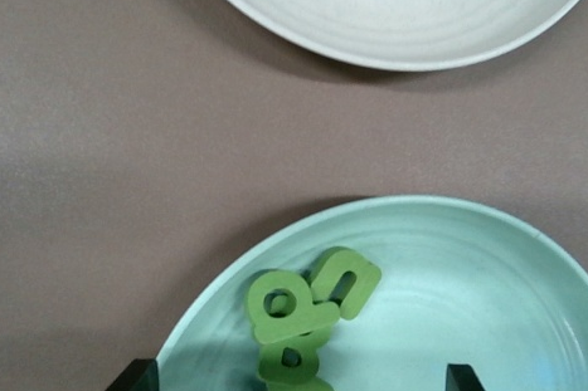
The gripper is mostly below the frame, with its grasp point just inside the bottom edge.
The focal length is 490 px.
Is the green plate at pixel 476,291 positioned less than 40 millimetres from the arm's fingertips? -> no
